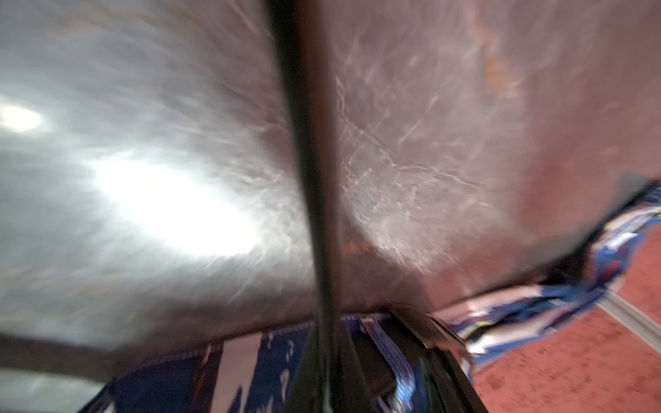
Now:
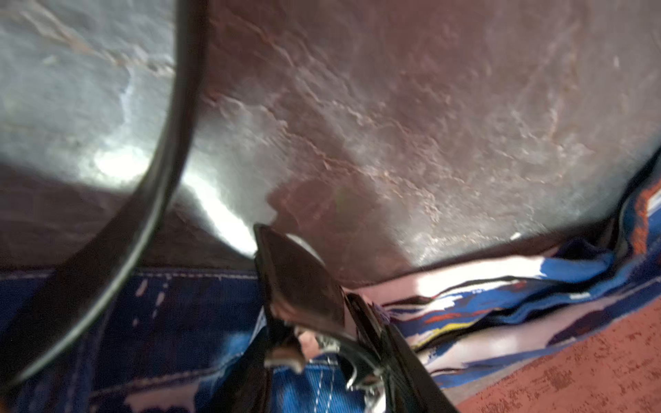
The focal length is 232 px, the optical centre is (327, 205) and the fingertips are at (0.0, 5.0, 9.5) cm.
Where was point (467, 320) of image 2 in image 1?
[493, 320]
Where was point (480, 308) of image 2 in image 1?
[501, 313]
